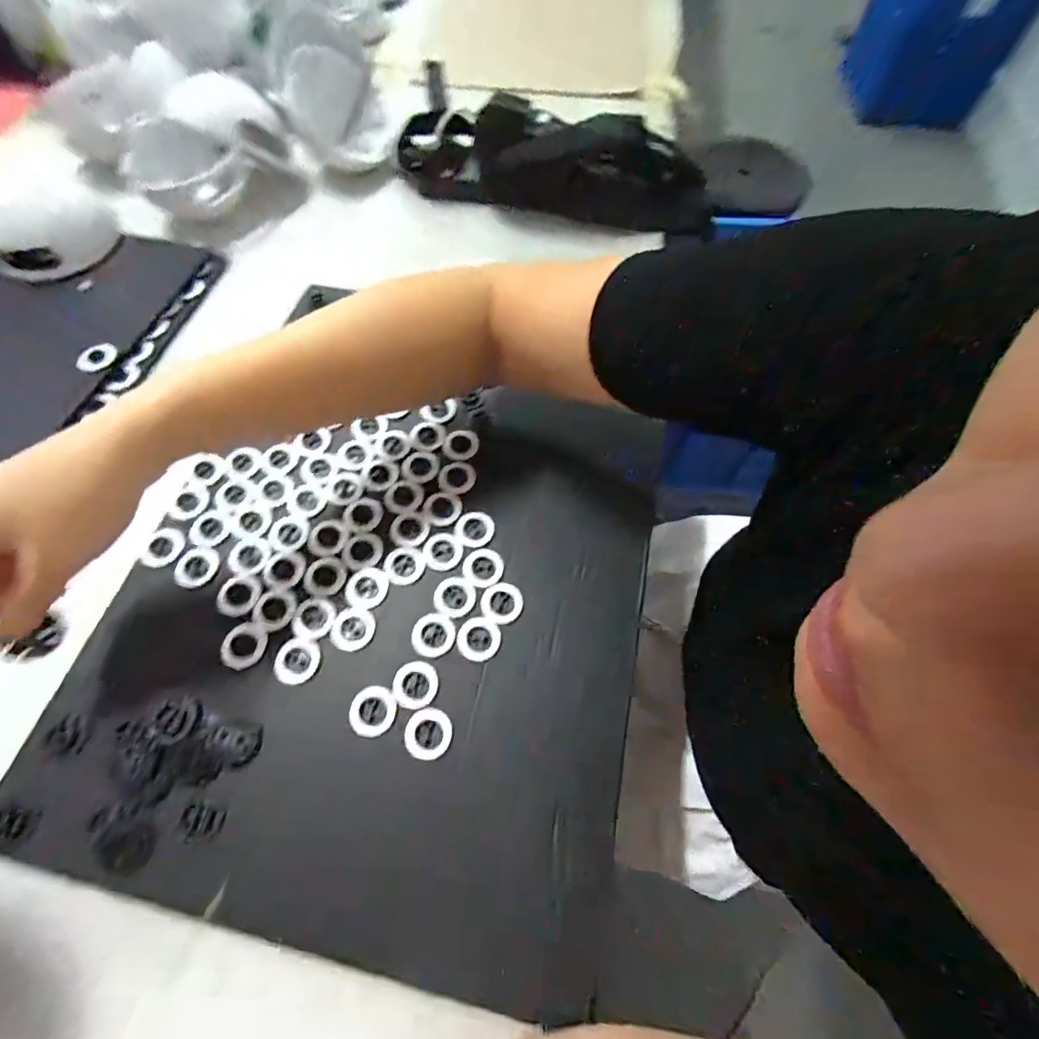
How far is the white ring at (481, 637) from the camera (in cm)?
33.6
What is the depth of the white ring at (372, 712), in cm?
31.5
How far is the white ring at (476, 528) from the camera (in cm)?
37.3
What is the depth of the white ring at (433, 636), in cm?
33.7
